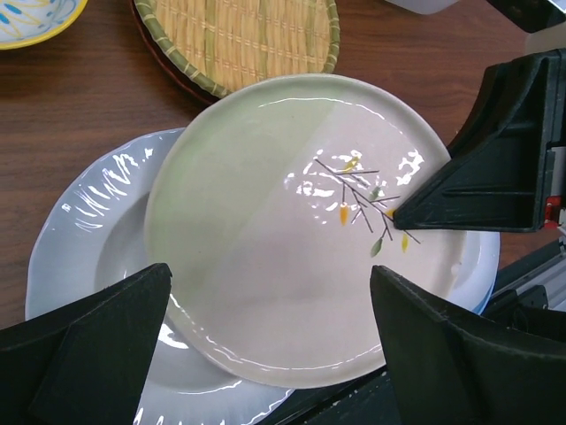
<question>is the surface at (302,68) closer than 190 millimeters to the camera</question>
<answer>no</answer>
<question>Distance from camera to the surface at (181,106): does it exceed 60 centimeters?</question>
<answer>no</answer>
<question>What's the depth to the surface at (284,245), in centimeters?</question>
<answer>21.9 centimeters</answer>
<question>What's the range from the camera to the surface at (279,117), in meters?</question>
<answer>0.210 meters</answer>
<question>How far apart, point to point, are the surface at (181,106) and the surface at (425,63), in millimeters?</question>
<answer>327 millimeters</answer>
